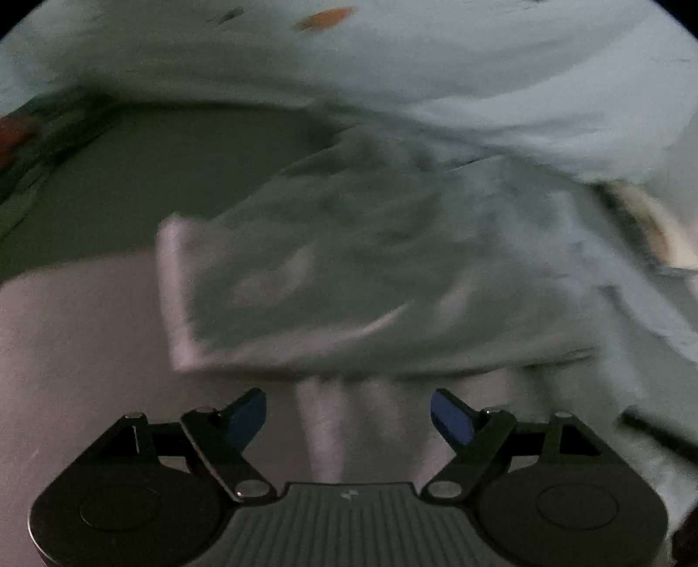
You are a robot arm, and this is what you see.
Which one's further back, the point at (x=274, y=321) or the point at (x=466, y=483)? Reply in plain English. The point at (x=274, y=321) is deeper.
Find the distance between the point at (x=313, y=292) and the point at (x=466, y=483). Reply in plain English. Estimated: 15.4 cm.
What's the range from the camera to the point at (x=167, y=473)? Reply in plain English. About 6.0 cm.
How much distance separates the camera from the point at (x=208, y=150)? Reply in plain English. It's roughly 25.4 cm from the lens.
